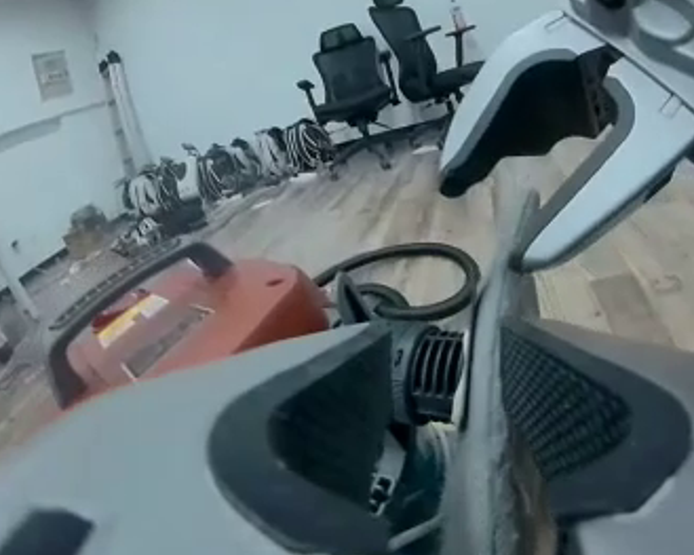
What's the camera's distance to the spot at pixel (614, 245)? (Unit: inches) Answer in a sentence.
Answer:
In this image, the depth of the spot at pixel (614, 245) is roughly 24.2 inches.
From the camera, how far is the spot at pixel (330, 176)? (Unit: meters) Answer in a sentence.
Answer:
The spot at pixel (330, 176) is at a depth of 2.239 meters.
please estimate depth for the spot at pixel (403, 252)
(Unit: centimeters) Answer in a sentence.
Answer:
The distance from the camera to the spot at pixel (403, 252) is 99.4 centimeters.
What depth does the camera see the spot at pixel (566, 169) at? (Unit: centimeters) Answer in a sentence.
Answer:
The spot at pixel (566, 169) lies at roughly 100.6 centimeters from the camera.
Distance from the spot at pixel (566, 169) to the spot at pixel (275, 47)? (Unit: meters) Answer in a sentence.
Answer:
The straight-line distance between the spot at pixel (275, 47) and the spot at pixel (566, 169) is 2.698 meters.
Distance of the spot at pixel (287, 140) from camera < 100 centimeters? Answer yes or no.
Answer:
no
